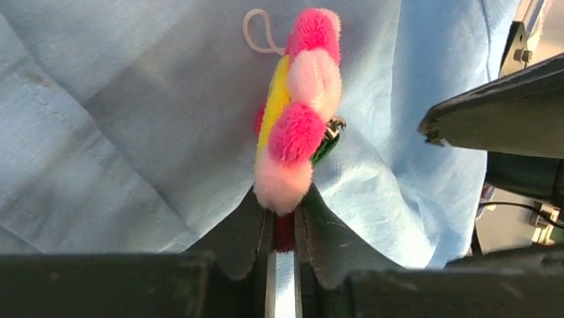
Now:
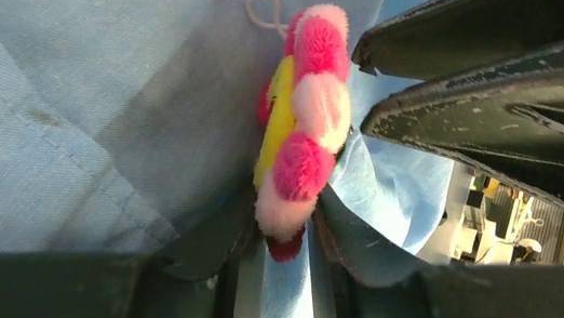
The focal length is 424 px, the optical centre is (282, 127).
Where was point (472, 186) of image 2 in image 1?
[535, 238]
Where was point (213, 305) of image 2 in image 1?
on the gripper
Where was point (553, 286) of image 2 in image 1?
on the gripper
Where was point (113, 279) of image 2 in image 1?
on the gripper
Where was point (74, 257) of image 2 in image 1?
on the gripper
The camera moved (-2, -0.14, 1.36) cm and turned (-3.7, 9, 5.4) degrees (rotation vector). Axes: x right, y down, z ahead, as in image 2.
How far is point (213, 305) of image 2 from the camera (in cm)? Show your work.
In image 1: it moves with the camera, so can't triangulate
Depth ≈ 4.7 cm
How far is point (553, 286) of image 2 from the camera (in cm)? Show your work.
In image 1: it moves with the camera, so can't triangulate
Depth ≈ 3.2 cm
